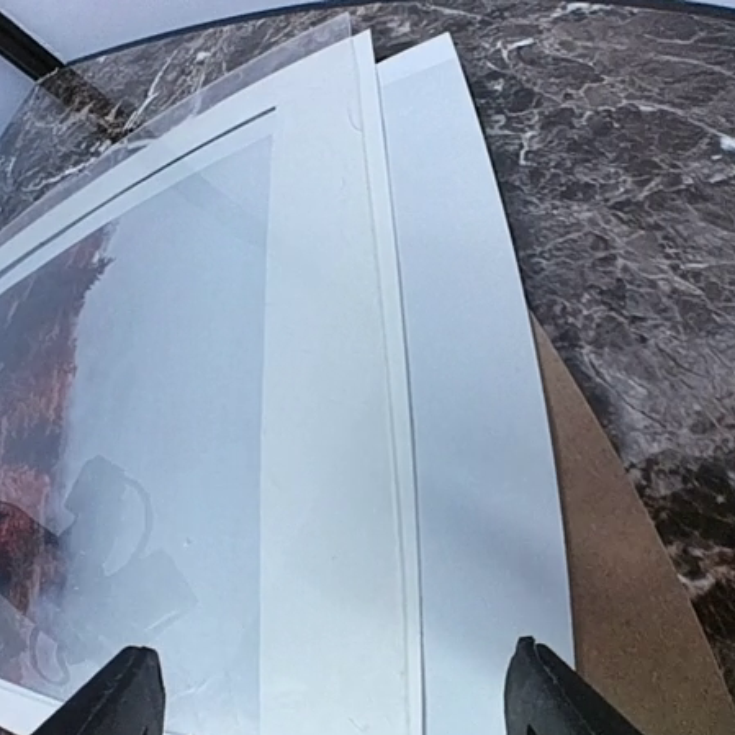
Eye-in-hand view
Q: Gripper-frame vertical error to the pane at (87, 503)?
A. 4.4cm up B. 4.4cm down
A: B
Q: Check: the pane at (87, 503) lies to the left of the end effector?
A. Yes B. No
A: A
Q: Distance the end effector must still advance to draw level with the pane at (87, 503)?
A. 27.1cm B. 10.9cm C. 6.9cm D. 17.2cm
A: B
